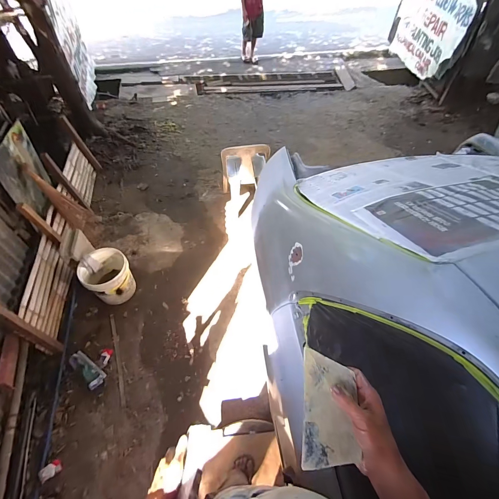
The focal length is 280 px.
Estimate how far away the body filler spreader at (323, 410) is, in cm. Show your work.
Edge pixels: (306, 345), (306, 470)
True size: about 17.9 cm
Size in the image = 470 - 345 = 125 px
Depth = focal length * true size / size in the image = 280 * 17.9 / 125 = 40.1 cm
